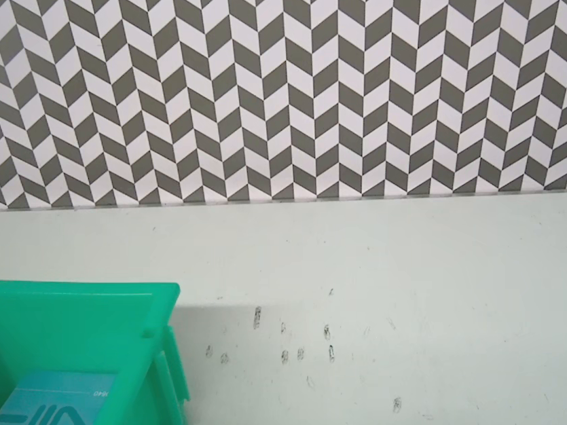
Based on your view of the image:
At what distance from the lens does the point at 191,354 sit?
0.325 meters

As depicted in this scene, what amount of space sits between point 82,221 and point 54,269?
7.6 centimetres

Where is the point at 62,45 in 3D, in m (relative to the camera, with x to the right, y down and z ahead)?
(-0.220, -0.156, 0.454)

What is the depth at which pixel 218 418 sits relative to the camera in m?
0.282

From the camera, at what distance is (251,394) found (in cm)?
29.6

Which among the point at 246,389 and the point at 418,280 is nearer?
the point at 246,389

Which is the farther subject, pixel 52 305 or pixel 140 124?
pixel 140 124

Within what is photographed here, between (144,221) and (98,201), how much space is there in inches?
3.24

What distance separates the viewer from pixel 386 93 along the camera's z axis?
0.473 meters

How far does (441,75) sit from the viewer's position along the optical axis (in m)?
0.464

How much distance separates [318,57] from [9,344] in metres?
0.349

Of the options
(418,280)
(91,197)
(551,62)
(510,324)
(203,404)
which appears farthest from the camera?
(91,197)

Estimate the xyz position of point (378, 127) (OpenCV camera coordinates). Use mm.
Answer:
(103, -84, 487)

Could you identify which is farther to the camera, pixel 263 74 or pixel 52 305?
pixel 263 74

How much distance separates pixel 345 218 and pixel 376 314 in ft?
0.470

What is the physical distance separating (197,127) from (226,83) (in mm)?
55

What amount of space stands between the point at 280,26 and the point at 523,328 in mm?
325

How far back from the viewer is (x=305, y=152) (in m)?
0.500

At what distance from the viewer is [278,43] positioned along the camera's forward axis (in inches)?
17.74

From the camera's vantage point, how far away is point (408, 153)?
19.70 inches

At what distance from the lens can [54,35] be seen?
0.451 metres

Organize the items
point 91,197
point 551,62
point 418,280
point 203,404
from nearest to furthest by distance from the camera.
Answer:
1. point 203,404
2. point 418,280
3. point 551,62
4. point 91,197

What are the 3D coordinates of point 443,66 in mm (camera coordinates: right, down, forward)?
(162, -138, 461)
